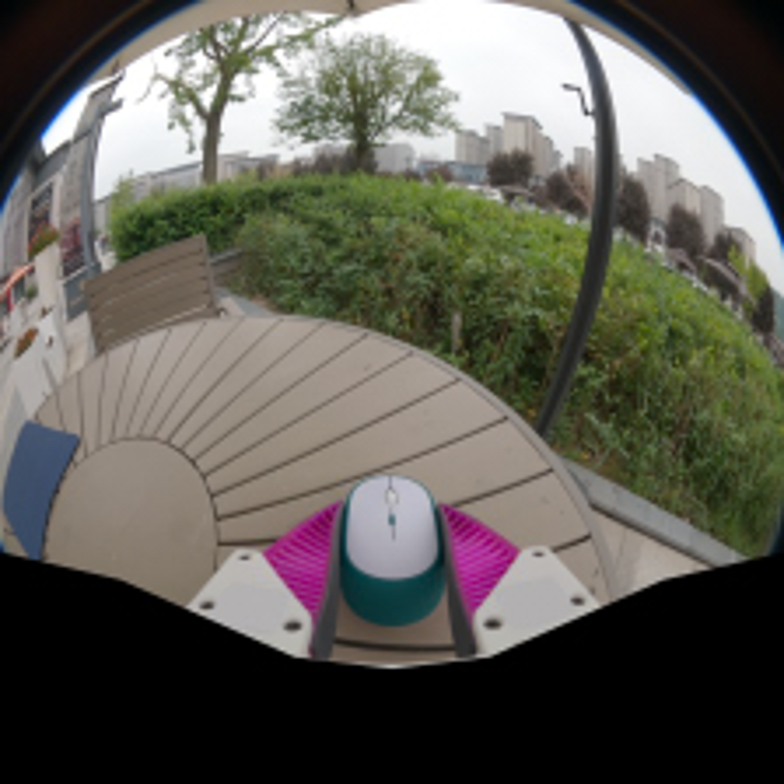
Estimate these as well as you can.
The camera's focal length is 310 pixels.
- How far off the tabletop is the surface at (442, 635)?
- 0.0 centimetres
